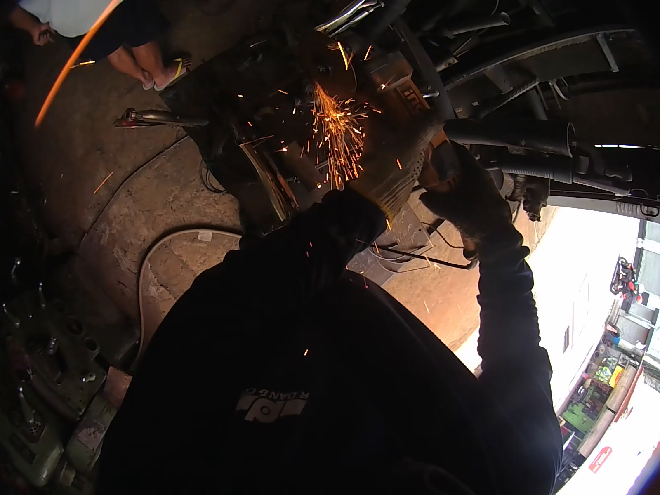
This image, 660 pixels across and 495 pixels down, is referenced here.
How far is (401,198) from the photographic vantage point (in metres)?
0.258

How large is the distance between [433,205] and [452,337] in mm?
2134

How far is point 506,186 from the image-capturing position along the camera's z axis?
52.8 cm

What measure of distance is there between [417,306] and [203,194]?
1.487m

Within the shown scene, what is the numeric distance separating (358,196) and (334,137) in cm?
12.0

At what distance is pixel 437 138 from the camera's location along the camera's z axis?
0.265 meters

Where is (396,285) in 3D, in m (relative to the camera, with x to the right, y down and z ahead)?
(0.405, 0.230, 1.504)

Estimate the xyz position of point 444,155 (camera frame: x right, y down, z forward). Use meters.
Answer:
(0.139, -0.111, 0.272)

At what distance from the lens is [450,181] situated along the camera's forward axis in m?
0.287

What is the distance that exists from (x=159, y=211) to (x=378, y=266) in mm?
1126

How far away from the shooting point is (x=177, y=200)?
112.9 centimetres

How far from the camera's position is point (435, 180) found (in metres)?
0.291

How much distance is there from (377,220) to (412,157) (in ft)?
0.249

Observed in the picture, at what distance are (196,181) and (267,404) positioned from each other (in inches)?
49.48

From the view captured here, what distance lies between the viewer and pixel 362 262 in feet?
2.710

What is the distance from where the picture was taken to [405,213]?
83.3 cm

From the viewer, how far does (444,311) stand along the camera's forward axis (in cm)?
179.9

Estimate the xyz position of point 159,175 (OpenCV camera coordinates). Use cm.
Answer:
(-89.6, -39.1, 108.5)
